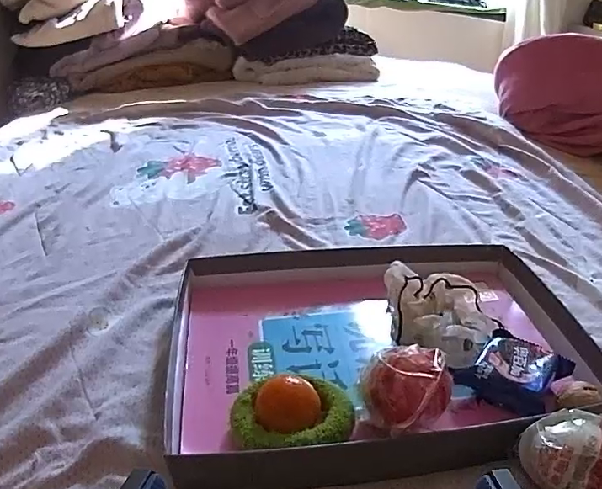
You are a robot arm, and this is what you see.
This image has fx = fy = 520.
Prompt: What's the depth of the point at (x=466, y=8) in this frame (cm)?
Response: 279.7 cm

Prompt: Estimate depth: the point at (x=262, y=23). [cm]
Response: 122.0 cm

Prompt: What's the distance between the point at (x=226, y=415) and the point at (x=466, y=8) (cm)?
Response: 309.4 cm

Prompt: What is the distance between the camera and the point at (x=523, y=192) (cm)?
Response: 68.0 cm

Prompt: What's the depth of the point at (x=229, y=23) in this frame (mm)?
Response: 1227 mm

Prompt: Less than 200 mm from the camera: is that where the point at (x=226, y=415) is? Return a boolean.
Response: False

